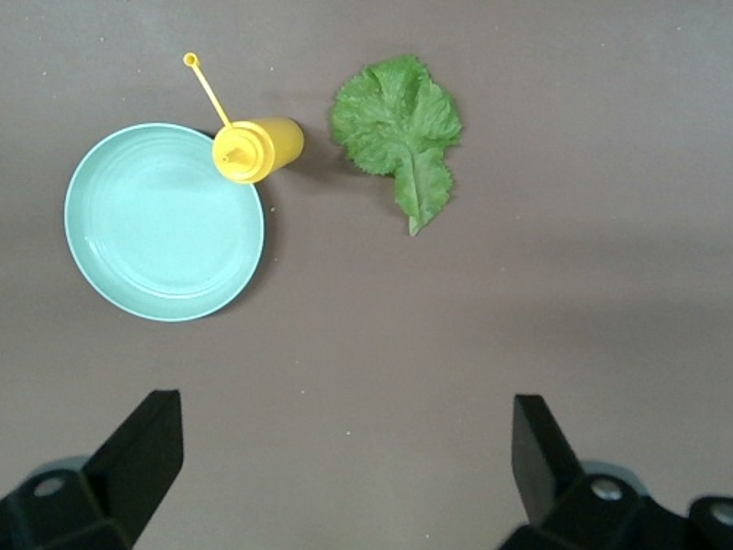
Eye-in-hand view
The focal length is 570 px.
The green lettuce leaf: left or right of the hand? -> Right.
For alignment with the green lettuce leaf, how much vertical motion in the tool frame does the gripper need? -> Up: 9.3 cm.
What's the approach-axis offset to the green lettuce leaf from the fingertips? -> About 39.3 cm.
